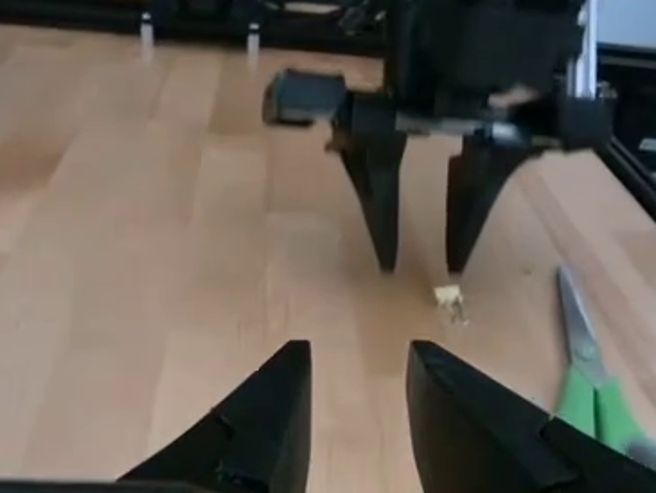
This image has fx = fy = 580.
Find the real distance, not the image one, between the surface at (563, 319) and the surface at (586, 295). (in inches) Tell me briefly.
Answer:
Around 1.3 inches.
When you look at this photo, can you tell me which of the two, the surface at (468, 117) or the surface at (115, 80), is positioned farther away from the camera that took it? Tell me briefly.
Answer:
The surface at (115, 80) is further away.
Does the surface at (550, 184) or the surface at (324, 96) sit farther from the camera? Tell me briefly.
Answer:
The surface at (550, 184) is farther.
